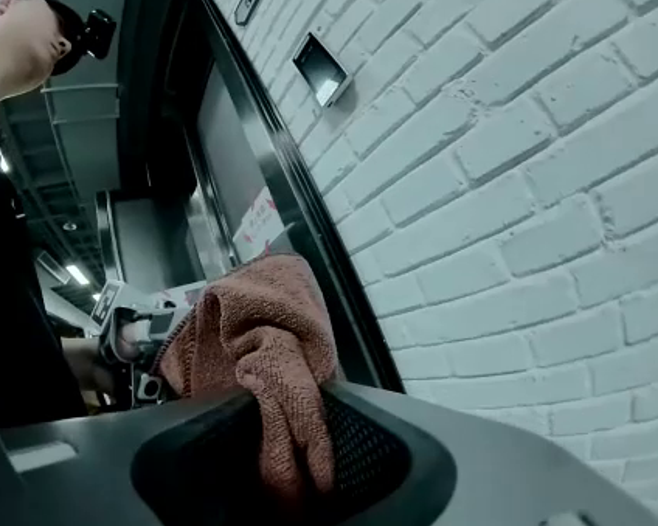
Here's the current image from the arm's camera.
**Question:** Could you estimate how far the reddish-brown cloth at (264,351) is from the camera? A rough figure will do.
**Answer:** 4 in.

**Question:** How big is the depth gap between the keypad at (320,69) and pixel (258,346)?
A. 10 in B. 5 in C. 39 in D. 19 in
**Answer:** A

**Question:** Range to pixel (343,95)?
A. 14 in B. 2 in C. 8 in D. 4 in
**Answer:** A

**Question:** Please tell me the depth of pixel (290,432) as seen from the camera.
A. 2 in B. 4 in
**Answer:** B

